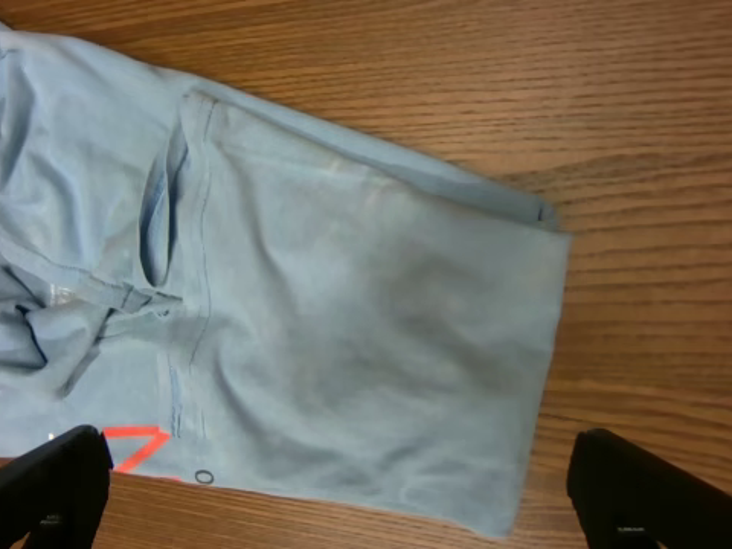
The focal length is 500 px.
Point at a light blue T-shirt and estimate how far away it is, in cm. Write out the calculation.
Location: (223, 281)
Edge pixels: (172, 476), (256, 98)
Apparent size = √((256 − 172)² + (476 − 98)²) = 387 px
True size ≈ 25.5 cm
Depth = focal length × true size ÷ apparent size = 500 × 25.5 ÷ 387 = 32.9 cm
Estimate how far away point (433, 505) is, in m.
0.296
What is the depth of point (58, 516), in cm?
8.0
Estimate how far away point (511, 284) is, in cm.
27.1
